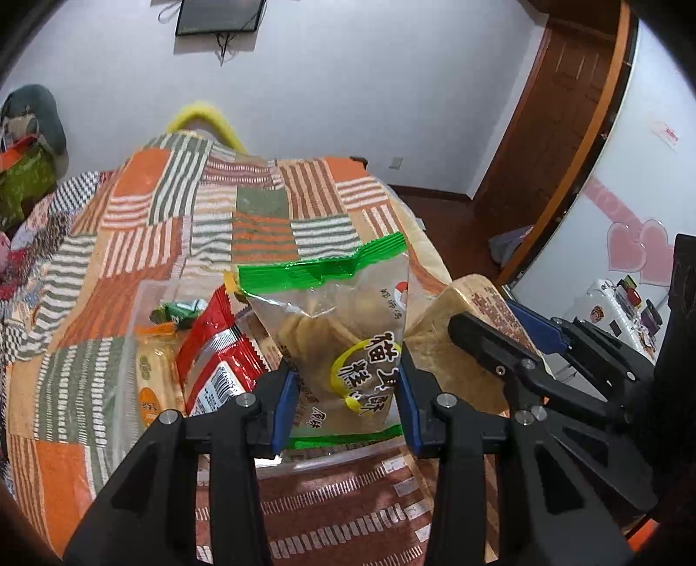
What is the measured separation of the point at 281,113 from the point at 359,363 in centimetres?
146.7

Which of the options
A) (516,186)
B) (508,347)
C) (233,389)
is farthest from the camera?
(516,186)

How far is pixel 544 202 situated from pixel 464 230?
0.652m

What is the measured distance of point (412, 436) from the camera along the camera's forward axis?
0.068m

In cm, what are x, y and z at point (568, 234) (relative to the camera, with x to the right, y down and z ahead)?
(97.8, -21.1, 88.1)

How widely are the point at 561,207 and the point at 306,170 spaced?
42.52 inches

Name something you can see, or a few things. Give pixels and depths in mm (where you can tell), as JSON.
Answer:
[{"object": "yellow biscuit pack", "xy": [150, 383], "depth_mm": 127}, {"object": "red snack packet", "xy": [218, 353], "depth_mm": 130}, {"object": "clear plastic bin", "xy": [131, 341]}, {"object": "wooden door", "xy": [561, 113]}]

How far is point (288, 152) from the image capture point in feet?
4.508

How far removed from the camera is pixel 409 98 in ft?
4.355

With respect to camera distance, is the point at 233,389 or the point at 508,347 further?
the point at 233,389

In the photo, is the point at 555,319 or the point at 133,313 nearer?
the point at 555,319

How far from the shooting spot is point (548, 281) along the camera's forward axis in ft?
3.313

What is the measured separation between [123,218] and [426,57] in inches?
65.86

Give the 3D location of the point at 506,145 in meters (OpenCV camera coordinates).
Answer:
(1.228, -1.058, 1.617)

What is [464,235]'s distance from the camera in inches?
68.52

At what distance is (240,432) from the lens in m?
0.062

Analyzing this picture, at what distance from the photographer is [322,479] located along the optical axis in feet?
0.540

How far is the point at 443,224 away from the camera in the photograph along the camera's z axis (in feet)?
5.777
